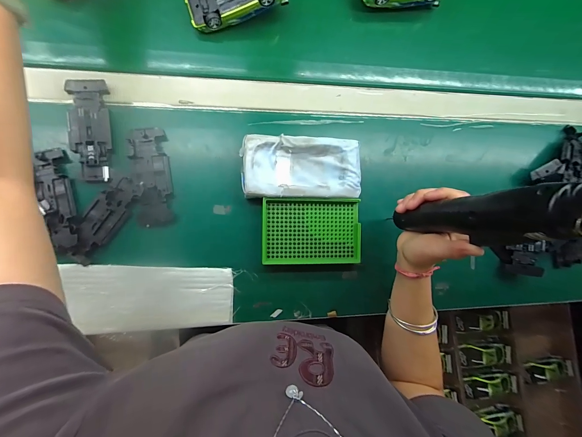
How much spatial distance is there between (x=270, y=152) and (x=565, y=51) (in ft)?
2.23

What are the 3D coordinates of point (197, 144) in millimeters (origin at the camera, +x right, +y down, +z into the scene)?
(-130, -102, 373)

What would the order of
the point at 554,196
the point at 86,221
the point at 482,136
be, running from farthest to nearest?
the point at 482,136 → the point at 86,221 → the point at 554,196

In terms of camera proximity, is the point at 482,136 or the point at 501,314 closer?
the point at 482,136

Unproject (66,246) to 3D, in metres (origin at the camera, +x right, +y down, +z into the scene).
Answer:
(-0.281, 0.034, 0.335)

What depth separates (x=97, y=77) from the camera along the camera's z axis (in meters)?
0.34

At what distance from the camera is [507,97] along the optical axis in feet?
1.41

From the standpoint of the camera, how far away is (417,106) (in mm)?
409

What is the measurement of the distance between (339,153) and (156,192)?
25.2 centimetres

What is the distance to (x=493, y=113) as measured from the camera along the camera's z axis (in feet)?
1.39

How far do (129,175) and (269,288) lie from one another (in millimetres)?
240

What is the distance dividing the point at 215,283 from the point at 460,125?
1.465ft

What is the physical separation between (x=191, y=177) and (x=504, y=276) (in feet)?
1.68

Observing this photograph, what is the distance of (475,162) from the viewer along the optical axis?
432 mm

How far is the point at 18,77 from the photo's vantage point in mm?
242

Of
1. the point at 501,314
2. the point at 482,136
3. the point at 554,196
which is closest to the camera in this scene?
the point at 554,196

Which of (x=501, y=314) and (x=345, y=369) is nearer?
(x=345, y=369)

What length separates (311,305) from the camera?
1.292ft

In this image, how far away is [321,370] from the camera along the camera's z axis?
0.27m

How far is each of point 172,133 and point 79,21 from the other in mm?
201

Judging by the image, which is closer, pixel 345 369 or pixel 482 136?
pixel 345 369

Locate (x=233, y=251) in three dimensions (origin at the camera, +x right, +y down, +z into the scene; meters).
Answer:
(-0.081, 0.046, 0.378)

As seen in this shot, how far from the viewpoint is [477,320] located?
0.61 meters
